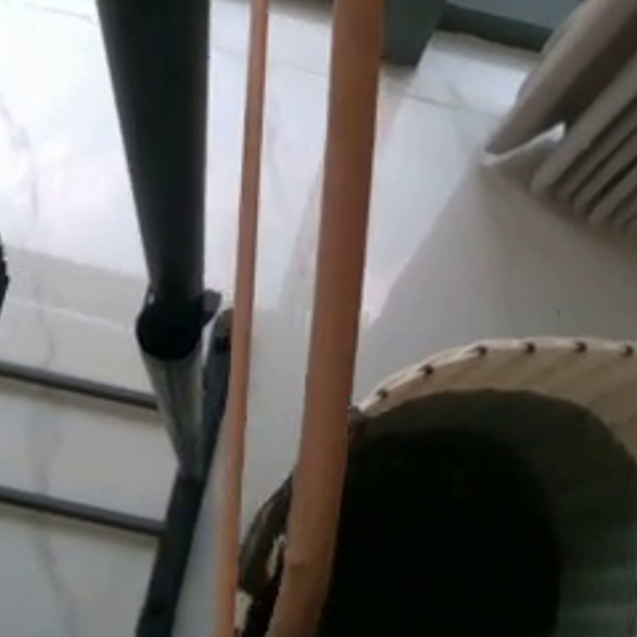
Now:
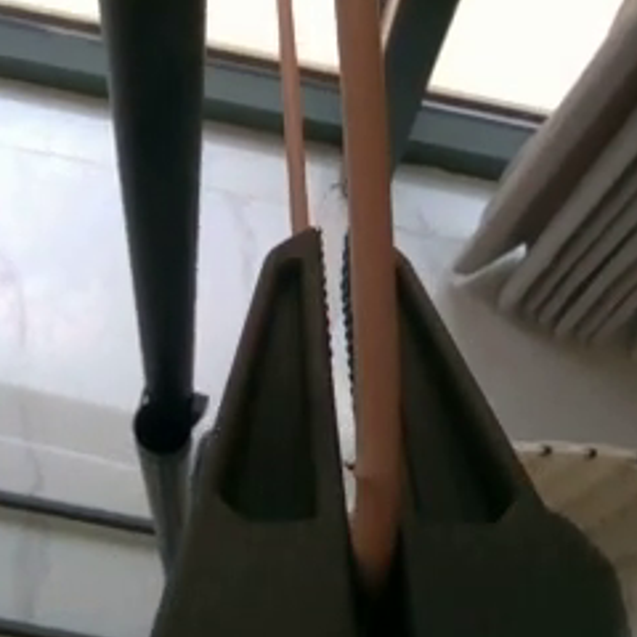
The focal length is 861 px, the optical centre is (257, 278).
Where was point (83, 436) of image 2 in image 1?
[99, 303]
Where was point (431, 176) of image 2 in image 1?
[467, 44]
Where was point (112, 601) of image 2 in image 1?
[124, 475]
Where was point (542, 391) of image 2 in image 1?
[573, 278]
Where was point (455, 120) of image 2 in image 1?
out of view
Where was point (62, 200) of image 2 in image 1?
[76, 62]
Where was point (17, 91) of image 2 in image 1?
out of view
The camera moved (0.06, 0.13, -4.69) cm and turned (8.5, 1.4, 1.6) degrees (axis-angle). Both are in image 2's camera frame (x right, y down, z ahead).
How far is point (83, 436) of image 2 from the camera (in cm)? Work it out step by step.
In image 1: (99, 303)
Lens distortion: small
Corrected for the turn = (99, 303) rotated by (-8.5, -1.4, -1.6) degrees = (77, 438)
Disparity in x = 77 - 83 = -6 px, too small to triangulate
Depth ≈ 112.0 cm
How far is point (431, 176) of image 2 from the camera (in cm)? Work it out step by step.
In image 1: (467, 44)
Lens distortion: small
Corrected for the turn = (467, 44) rotated by (-8.5, -1.4, -1.6) degrees = (434, 172)
Disparity in y = 172 - 176 = -4 px, too small to triangulate
Depth ≈ 129.6 cm
